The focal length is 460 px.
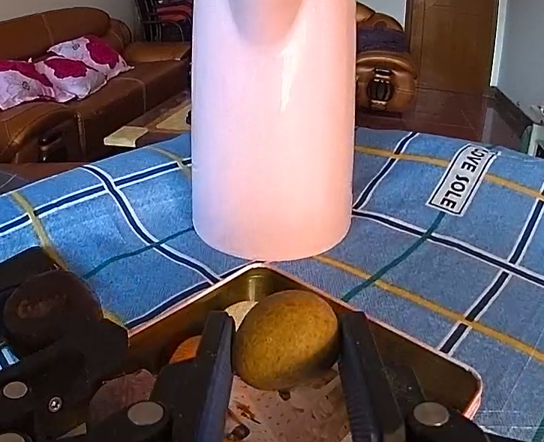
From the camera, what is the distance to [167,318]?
0.231 m

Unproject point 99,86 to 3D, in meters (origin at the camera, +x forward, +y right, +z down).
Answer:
(2.438, -0.994, -0.763)

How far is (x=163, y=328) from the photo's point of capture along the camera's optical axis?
230mm

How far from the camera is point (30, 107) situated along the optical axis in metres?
1.840

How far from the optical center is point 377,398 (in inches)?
3.27

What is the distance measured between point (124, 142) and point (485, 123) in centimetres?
279.8

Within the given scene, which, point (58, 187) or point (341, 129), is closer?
point (341, 129)

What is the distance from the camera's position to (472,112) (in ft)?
11.446

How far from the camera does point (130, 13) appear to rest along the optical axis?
384.0 centimetres

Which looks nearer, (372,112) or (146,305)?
(146,305)

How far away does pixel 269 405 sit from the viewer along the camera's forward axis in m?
0.232

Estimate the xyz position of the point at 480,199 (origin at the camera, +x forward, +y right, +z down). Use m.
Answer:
(0.376, 0.183, -0.018)

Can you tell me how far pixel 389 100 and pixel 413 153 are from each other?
2843mm

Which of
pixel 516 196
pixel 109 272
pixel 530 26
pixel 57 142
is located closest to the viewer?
pixel 109 272

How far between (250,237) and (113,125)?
2175 mm

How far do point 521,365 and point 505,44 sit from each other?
428.6 centimetres

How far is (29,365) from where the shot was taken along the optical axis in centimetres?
11.4

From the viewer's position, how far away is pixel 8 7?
2.459 m

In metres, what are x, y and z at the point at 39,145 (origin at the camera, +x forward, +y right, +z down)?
(1.814, -1.018, -0.323)

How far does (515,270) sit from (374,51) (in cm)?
314.2

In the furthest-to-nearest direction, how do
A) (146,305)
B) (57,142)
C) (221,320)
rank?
(57,142) > (146,305) > (221,320)

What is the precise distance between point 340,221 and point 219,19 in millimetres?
184

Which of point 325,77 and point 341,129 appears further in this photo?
point 341,129
